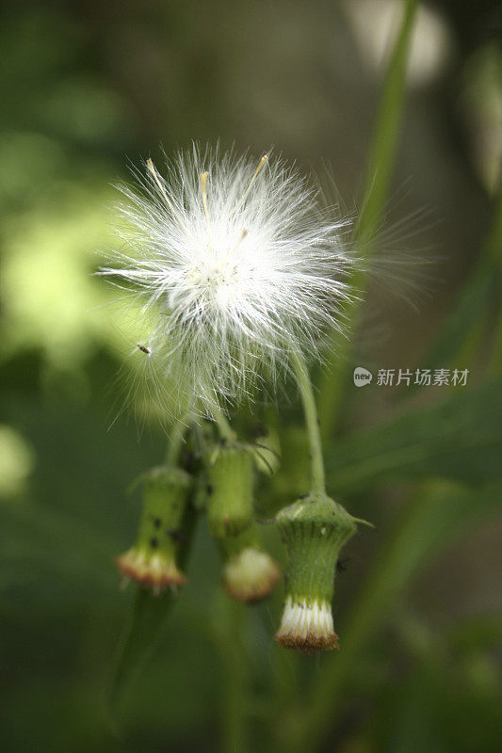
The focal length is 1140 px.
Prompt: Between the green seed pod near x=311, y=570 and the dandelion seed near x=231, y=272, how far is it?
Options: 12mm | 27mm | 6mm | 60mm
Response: 27mm

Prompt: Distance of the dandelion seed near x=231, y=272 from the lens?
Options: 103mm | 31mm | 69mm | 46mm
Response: 103mm

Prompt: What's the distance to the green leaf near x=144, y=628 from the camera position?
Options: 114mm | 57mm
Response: 114mm

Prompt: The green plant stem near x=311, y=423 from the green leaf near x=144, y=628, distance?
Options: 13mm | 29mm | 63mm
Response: 29mm

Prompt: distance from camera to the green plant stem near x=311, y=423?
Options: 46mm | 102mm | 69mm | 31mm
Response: 102mm

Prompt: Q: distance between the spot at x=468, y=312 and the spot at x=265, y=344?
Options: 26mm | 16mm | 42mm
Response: 42mm

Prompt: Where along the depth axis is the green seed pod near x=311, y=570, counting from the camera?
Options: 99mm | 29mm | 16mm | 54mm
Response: 99mm

